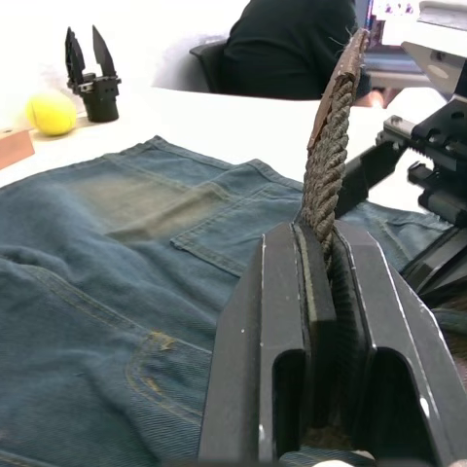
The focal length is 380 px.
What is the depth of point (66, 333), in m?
0.226
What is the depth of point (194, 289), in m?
0.269
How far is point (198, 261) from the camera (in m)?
0.301
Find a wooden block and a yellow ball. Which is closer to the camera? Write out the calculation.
Wooden block: pixel (1, 148), depth ≈ 47.2 cm
Yellow ball: pixel (51, 111), depth ≈ 56.0 cm
Comparison: 47.2 < 56.0
Answer: wooden block
